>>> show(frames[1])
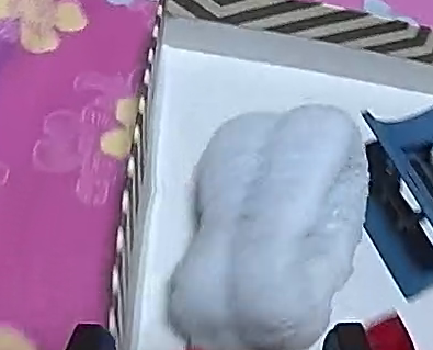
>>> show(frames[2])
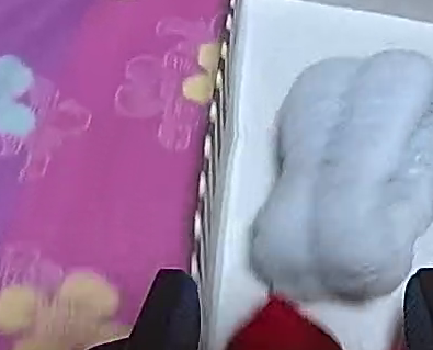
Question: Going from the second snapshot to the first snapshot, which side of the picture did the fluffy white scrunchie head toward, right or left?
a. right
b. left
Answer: b.

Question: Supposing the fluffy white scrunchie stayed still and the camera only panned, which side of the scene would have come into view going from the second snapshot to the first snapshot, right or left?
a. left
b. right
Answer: b.

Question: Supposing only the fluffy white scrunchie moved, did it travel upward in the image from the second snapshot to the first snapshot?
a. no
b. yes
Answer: a.

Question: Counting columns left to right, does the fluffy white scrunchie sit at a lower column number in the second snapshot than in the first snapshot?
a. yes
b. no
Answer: b.

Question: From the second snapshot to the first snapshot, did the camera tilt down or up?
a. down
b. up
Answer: b.

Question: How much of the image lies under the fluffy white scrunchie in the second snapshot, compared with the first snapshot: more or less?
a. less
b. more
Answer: b.

